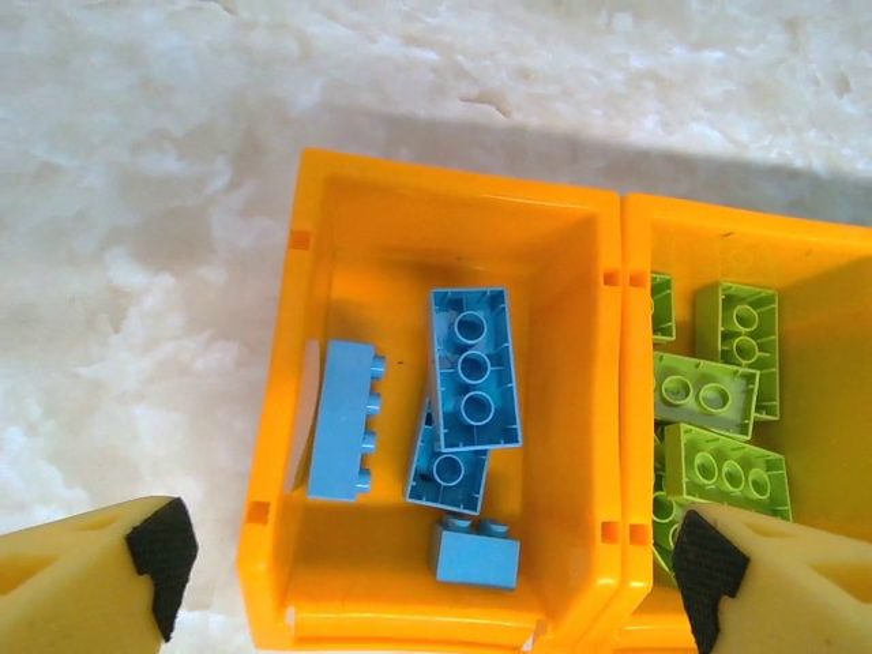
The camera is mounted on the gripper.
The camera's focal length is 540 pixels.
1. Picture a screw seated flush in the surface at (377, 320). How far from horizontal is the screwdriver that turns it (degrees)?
89
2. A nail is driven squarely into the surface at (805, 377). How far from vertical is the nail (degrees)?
89
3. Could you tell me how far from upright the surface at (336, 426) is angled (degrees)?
89
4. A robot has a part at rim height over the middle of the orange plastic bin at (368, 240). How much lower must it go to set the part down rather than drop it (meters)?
0.08
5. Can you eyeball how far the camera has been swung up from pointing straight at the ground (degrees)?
15
